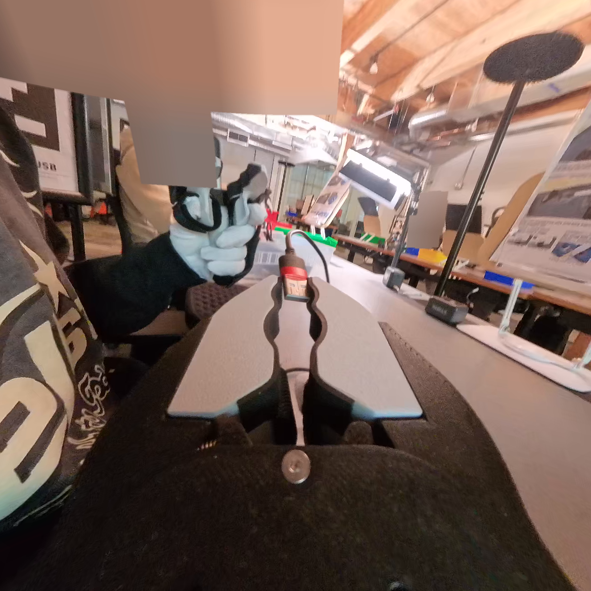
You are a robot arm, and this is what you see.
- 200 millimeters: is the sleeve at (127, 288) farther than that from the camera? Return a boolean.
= true
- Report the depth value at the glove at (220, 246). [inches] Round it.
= 11
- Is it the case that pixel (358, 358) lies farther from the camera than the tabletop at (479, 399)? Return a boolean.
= false
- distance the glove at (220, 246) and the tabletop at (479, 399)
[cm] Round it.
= 38
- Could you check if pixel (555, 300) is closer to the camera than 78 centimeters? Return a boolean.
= false
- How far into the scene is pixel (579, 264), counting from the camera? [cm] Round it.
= 44
